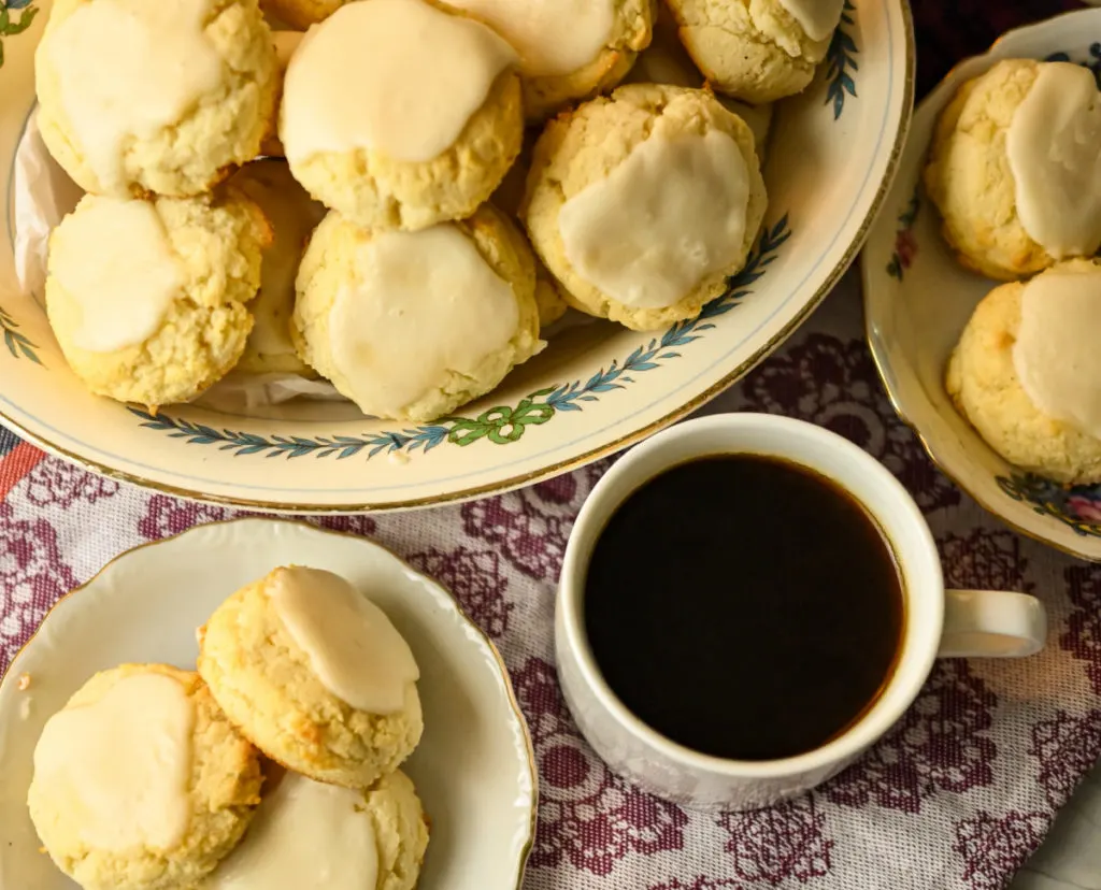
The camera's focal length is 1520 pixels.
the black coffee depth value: 13.8 inches.
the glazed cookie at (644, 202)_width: 2.2 inches.
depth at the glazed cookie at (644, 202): 13.5 inches.
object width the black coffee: 2.9 inches.
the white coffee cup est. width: 3.3 inches.
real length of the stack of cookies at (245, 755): 3.7 inches.
